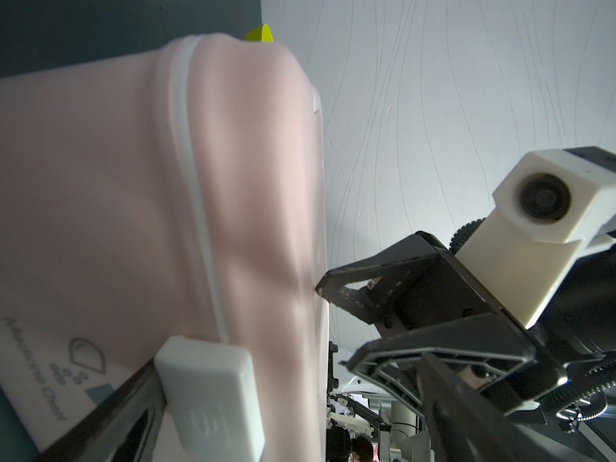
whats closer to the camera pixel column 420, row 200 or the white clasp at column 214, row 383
white clasp at column 214, row 383
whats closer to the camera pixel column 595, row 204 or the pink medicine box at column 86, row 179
pink medicine box at column 86, row 179
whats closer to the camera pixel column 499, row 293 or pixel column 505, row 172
pixel column 499, row 293
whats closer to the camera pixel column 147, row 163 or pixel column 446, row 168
pixel column 147, row 163
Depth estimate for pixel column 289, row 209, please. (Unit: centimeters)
7.6
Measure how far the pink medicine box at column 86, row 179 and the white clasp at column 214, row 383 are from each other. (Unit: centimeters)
7.0
